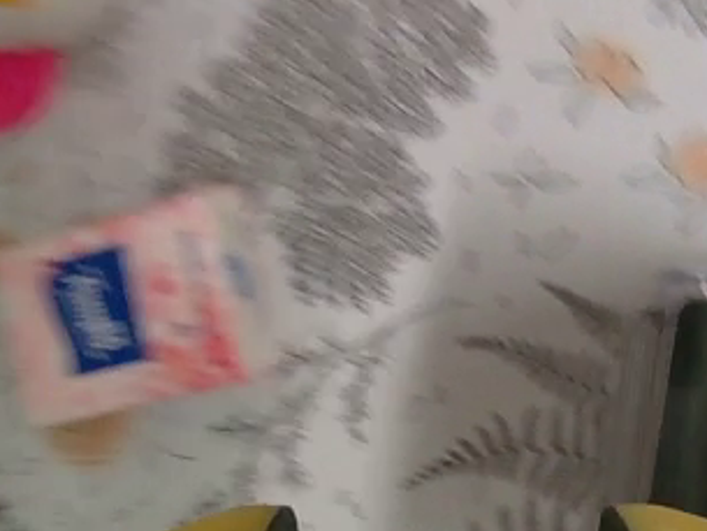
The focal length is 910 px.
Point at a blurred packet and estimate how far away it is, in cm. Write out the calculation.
Position in the image: (124, 328)
Endpoints: (6, 333), (273, 274)
Size in pixels = sqrt((273 - 6)**2 + (333 - 274)**2) = 273 px
Physical size ~ 7.8 cm
Depth = focal length * physical size / size in pixels = 910 * 7.8 / 273 = 26.0 cm
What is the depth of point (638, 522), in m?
0.083
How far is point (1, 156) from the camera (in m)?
0.292
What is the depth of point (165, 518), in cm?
27.4
